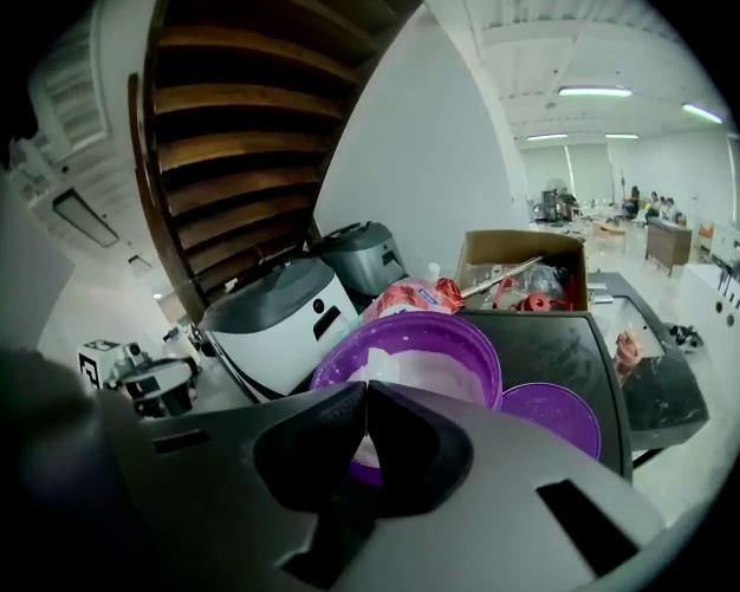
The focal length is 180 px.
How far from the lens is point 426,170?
3.356 ft

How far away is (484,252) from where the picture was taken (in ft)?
2.48

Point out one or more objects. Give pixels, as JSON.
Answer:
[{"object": "purple lid", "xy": [557, 422]}]

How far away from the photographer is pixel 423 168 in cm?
101.8

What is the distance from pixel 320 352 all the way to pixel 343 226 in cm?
134.6

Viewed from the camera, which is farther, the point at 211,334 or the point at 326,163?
the point at 326,163

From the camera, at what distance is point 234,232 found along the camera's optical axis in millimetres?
1173

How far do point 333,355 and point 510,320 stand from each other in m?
0.38

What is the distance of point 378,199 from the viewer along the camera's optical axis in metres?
1.29

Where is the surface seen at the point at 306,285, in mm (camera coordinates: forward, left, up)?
(585, 215, 36)

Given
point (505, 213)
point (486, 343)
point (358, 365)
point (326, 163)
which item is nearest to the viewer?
point (486, 343)

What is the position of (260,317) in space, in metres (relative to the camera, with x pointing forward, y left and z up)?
(0.460, 0.313, -0.062)

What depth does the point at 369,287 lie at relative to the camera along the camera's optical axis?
108.5cm

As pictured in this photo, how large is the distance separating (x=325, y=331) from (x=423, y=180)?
1.15 m

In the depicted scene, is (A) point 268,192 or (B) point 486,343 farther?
(A) point 268,192

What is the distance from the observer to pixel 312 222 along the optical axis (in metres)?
1.80

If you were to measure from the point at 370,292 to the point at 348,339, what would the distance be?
88.7 cm

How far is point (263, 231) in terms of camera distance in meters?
1.44
